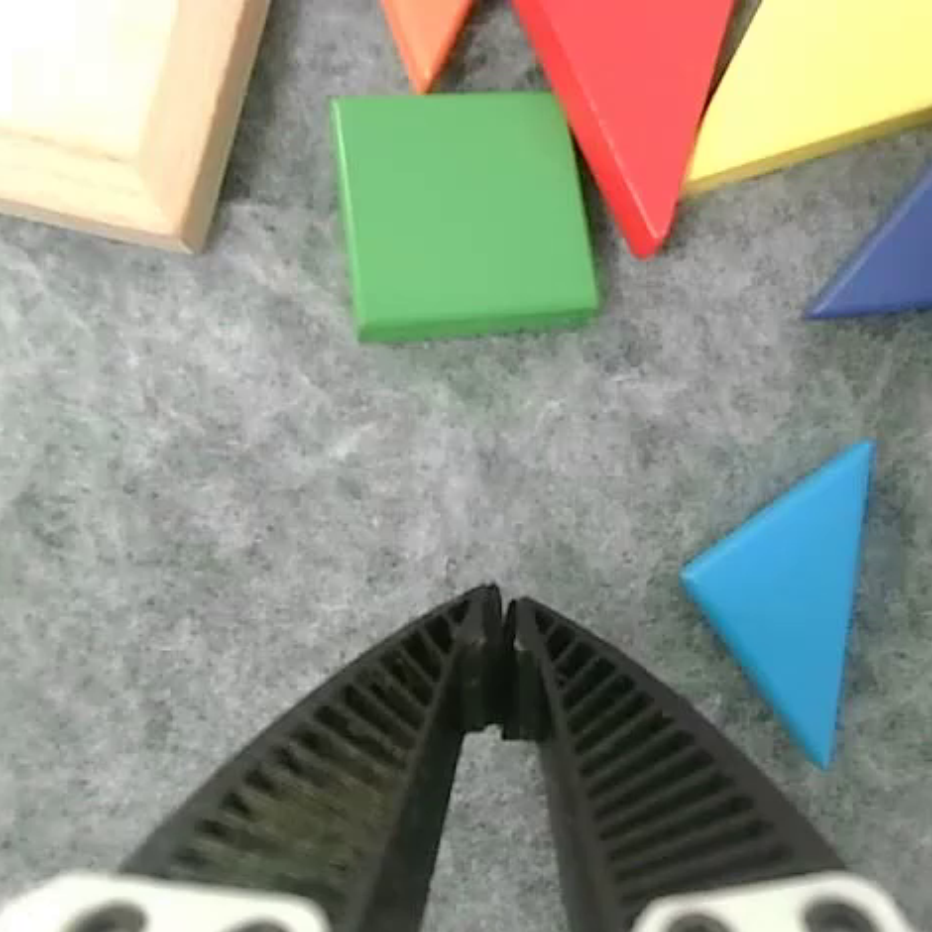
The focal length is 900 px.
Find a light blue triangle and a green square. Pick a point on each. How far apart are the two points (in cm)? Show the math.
Light blue triangle: at (790, 589), depth ≈ 12.8 cm
Green square: at (466, 213), depth ≈ 13.1 cm
Offset across the image ≈ 7.1 cm
Depth offset = 13.1 - 12.8 = 0.3 cm
Total distance = sqrt(offset across the image^2 + depth offset^2) = sqrt(7.1^2 + 0.3^2) = 7.1 cm
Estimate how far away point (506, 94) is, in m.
0.14
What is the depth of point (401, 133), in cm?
13.2
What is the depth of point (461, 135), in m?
0.13
